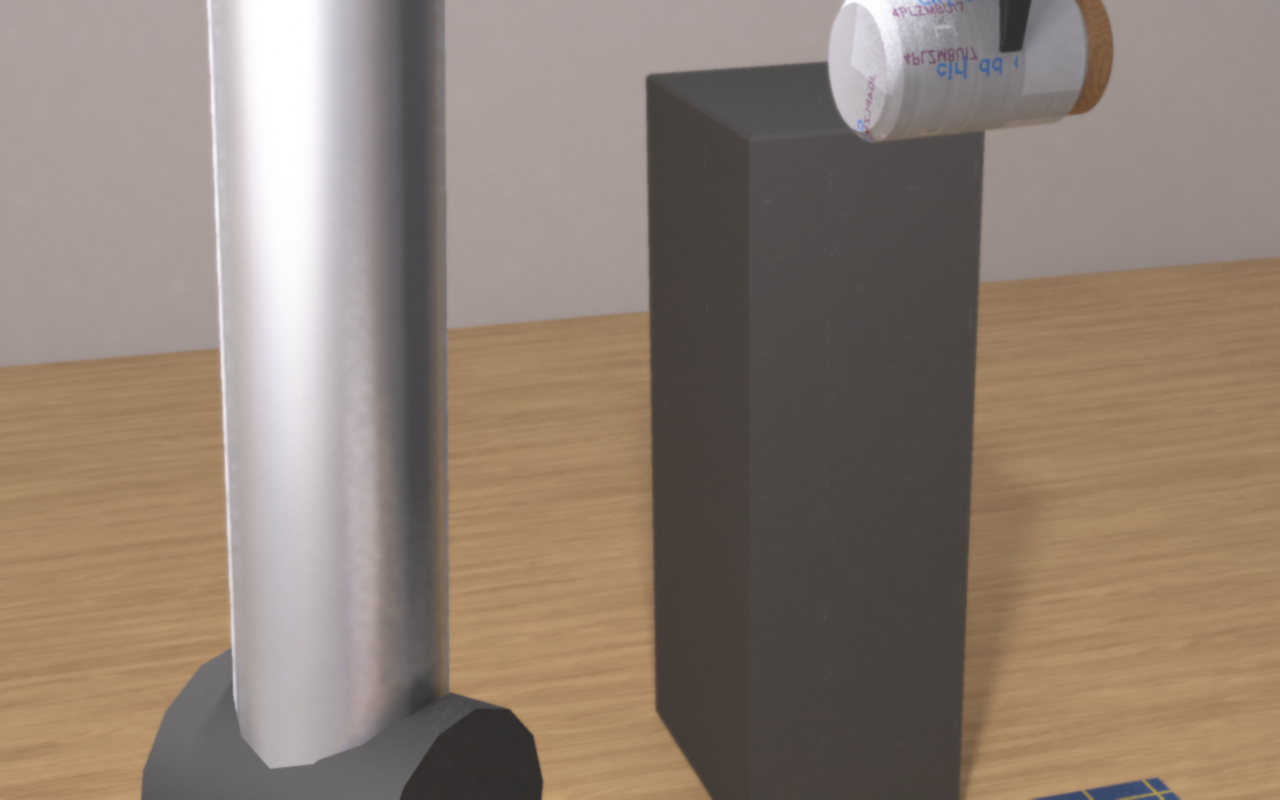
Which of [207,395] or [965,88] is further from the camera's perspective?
[207,395]

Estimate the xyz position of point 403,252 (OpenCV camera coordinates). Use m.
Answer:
(-0.072, -0.045, 0.639)

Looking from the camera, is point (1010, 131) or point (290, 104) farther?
point (1010, 131)

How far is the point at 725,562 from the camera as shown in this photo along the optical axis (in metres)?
2.166

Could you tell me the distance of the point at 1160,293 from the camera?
162.33 inches

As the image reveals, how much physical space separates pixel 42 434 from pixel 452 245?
2.828ft

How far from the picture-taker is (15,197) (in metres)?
3.719

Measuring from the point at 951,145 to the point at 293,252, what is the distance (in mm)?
1448

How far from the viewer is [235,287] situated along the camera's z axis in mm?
645

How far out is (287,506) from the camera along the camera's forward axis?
65.4 centimetres

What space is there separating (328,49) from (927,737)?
1.713 metres

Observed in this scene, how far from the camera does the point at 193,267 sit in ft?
12.576

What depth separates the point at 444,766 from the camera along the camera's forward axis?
0.676 m

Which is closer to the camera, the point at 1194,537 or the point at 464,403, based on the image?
the point at 1194,537

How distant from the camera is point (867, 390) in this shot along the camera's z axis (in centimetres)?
206.4

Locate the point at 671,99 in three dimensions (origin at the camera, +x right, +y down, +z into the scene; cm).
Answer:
(3.3, -31.1, 217.3)

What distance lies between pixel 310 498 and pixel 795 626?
151.2cm
